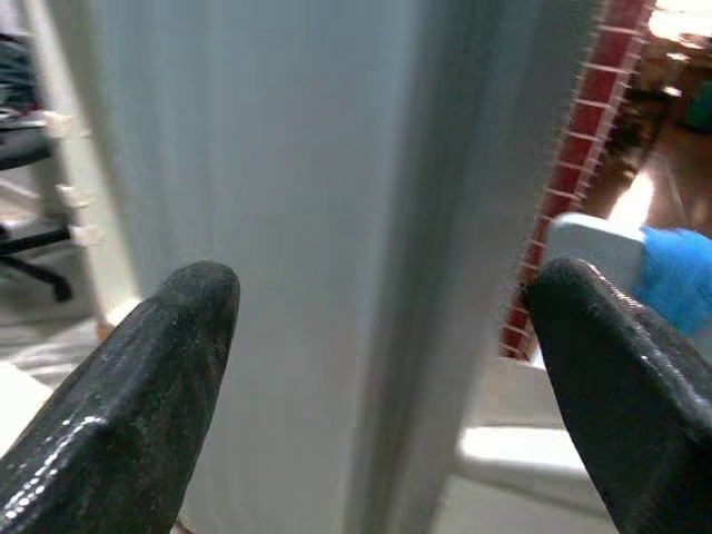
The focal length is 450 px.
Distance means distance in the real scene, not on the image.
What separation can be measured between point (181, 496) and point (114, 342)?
2.8 cm

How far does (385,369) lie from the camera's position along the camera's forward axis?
0.175 metres

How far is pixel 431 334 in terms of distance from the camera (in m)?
0.159

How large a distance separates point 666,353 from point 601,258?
59.6 centimetres

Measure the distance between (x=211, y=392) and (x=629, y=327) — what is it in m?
0.072

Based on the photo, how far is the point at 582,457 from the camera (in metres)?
0.080

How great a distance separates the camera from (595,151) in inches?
27.76

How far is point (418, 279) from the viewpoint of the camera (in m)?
0.151

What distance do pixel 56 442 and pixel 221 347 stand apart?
37 mm

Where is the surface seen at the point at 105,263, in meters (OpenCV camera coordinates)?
(-0.500, 0.001, 0.888)

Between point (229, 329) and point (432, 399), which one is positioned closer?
point (229, 329)

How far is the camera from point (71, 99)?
757mm

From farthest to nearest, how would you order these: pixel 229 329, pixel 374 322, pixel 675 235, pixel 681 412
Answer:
pixel 675 235
pixel 374 322
pixel 229 329
pixel 681 412

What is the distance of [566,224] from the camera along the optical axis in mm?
602

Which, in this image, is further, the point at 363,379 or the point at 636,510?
the point at 363,379

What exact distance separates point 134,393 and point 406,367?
12.4 centimetres

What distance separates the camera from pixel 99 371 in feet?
0.195

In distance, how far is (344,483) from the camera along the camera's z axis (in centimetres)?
22.4

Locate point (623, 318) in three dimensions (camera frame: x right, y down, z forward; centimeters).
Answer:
(4.3, 0.9, 7.1)

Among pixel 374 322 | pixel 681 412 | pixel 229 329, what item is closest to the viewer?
pixel 681 412

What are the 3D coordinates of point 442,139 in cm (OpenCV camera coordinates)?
(2.5, -3.5, 12.7)

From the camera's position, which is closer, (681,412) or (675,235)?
(681,412)

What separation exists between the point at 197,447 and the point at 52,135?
868 mm
